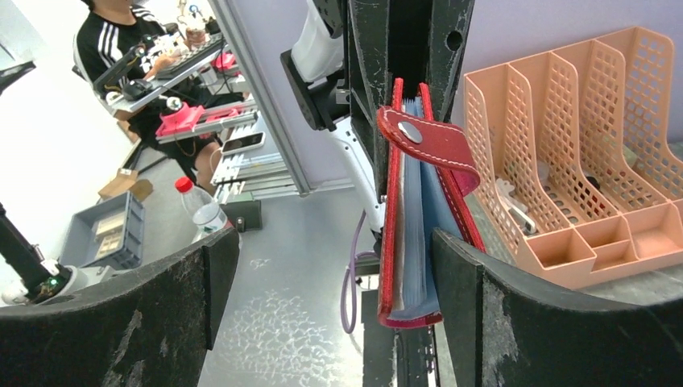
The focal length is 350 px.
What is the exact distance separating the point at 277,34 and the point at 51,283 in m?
0.738

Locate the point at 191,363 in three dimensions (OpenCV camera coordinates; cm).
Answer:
(-4.7, 5.1, 10.4)

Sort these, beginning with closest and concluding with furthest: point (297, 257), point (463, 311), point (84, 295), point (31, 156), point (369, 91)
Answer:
point (84, 295) < point (463, 311) < point (369, 91) < point (297, 257) < point (31, 156)

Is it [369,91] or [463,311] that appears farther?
[369,91]

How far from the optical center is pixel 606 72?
0.630 metres

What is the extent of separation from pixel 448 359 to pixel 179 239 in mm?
2026

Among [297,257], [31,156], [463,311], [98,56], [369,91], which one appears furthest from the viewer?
[31,156]

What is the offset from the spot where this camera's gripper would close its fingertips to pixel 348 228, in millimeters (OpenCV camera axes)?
(7, 67, 666)

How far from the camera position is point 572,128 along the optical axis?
2.105ft

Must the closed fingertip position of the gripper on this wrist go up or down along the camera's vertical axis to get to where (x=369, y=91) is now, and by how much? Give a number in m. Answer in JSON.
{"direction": "up", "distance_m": 0.069}

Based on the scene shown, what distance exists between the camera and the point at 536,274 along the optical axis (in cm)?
57.9

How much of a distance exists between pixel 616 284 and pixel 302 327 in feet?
1.822

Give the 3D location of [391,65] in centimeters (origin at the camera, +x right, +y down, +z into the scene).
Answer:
(2.4, -6.8, 18.8)

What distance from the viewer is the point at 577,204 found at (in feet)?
2.261

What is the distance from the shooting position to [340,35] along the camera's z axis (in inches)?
14.57

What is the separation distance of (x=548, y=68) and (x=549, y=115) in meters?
0.093

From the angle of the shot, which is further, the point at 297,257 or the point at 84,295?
the point at 297,257

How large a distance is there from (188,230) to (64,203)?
985mm

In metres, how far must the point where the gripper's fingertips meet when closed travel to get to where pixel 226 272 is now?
0.045

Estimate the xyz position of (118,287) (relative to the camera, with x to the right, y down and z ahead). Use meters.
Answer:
(-0.055, 0.023, 0.083)

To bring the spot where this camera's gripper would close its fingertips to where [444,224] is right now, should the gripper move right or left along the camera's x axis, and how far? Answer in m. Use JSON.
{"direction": "right", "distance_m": 0.043}

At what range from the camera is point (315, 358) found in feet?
2.015

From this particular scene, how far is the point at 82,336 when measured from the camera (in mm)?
62

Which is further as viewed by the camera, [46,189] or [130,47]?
[46,189]

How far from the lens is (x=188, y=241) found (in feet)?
7.031

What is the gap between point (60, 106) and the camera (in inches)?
98.25

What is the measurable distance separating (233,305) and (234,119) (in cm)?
78.6
